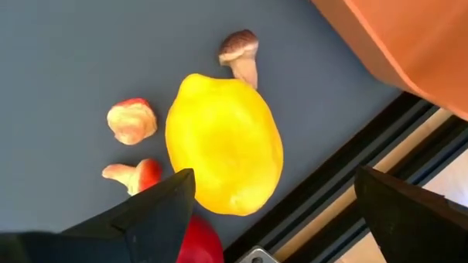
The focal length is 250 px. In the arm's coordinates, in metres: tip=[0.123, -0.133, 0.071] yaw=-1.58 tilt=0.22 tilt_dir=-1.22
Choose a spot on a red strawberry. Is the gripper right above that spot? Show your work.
Red strawberry: at (196, 247)
Where the gripper would land: (257, 160)
Gap right in the picture ≈ -0.034 m
Gap up in the picture ≈ -0.058 m
Picture right, in the arm's axes = (cos(yaw), sin(yaw)) = (cos(-1.58), sin(-1.58)) = (-0.009, -1.000)
Picture up, in the arm's axes = (-sin(yaw), cos(yaw)) = (1.000, -0.009)
Move = gap right * picture right + gap up * picture up = -0.034 * (-0.009, -1.000) + (-0.058) * (1.000, -0.009) = (-0.058, 0.035) m
Target = tip + move = (0.123, -0.133) + (-0.058, 0.035) = (0.065, -0.098) m
Distance to move = sqrt((-0.058)^2 + 0.035^2) = 0.068 m
Lined up (within 0.02 m)? 0.068 >= 0.02, so no
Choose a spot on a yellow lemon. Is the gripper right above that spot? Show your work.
Yellow lemon: at (224, 143)
Where the gripper would land: (257, 160)
Gap right in the picture ≈ -0.017 m
Gap up in the picture ≈ 0.009 m
Picture right, in the arm's axes = (cos(yaw), sin(yaw)) = (cos(-1.58), sin(-1.58)) = (-0.009, -1.000)
Picture up, in the arm's axes = (-sin(yaw), cos(yaw)) = (1.000, -0.009)
Move = gap right * picture right + gap up * picture up = -0.017 * (-0.009, -1.000) + 0.009 * (1.000, -0.009) = (0.009, 0.017) m
Target = tip + move = (0.123, -0.133) + (0.009, 0.017) = (0.132, -0.116) m
Distance to move = sqrt(0.009^2 + 0.017^2) = 0.019 m
Lined up (within 0.02 m)? 0.019 < 0.02, so yes
